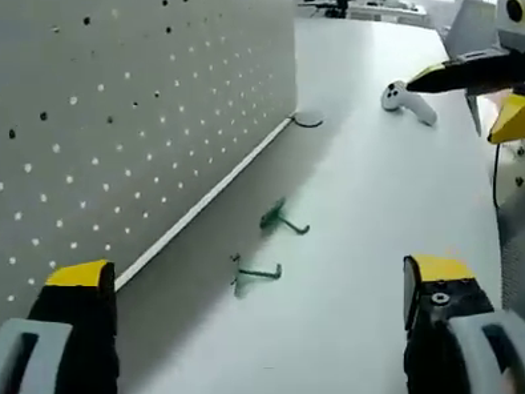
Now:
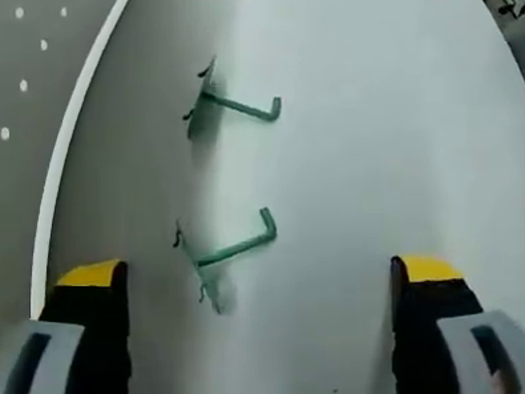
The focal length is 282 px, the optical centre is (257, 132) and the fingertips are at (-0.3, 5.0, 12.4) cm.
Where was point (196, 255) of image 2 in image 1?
[240, 267]
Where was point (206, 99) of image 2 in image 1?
[275, 216]
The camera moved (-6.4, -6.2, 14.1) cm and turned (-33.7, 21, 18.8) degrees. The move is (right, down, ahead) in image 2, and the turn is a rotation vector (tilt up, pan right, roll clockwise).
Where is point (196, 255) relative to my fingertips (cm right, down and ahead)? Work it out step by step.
Same point in image 1: (240, 267)
Lens distortion: too large to triangulate
Depth: about 11.9 cm
Right of the camera: about -2.8 cm
Down from the camera: about 5.7 cm
Offset = (right, down, depth) - fingertips = (-2.8, 5.7, 11.9) - (-0.3, 5.0, 12.4) = (-2.5, 0.7, -0.5) cm
Would the fingertips close on that exact spot? maybe
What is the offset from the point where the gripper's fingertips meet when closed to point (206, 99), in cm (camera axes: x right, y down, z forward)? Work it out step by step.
Same point in image 1: (275, 216)
Lens distortion: too large to triangulate
Depth: about 14.9 cm
Right of the camera = (x - centre x) * depth / focal length = (206 - 257) * 14.9 / 282 = -2.7 cm
Down from the camera = (y - centre y) * depth / focal length = (99 - 132) * 14.9 / 282 = -1.7 cm
Offset = (right, down, depth) - fingertips = (-2.7, -1.7, 14.9) - (-0.3, 5.0, 12.4) = (-2.4, -6.7, 2.5) cm
Would the fingertips close on that exact spot? no
